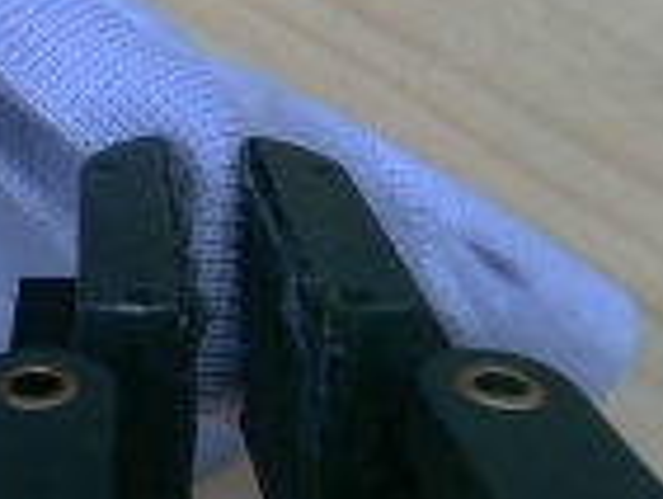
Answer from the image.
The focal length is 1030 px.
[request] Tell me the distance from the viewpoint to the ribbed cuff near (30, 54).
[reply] The ribbed cuff near (30, 54) sits 0.124 m from the camera.
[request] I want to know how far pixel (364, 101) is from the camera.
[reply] Pixel (364, 101) lies at roughly 0.188 m from the camera.
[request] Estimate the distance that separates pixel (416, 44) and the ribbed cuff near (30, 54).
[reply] As the crow flies, pixel (416, 44) to the ribbed cuff near (30, 54) is 0.089 m.
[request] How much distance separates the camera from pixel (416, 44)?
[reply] From the viewpoint of this photo, pixel (416, 44) is 0.195 m away.
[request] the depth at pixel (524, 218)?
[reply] Looking through the camera, pixel (524, 218) is about 0.175 m away.
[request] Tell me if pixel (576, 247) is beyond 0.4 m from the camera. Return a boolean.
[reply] False
